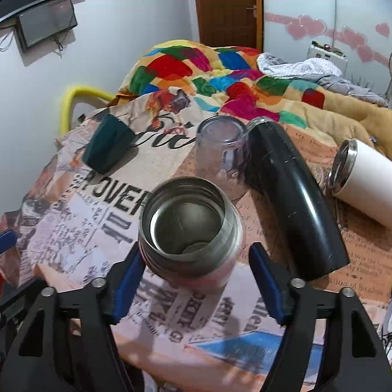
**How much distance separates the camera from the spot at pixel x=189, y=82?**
That's 56.4 cm.

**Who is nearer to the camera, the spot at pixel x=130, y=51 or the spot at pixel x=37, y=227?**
That would be the spot at pixel x=37, y=227.

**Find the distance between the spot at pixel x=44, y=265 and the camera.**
Somewhere near 20.8 cm.

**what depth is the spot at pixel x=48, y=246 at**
About 22.8 cm from the camera.

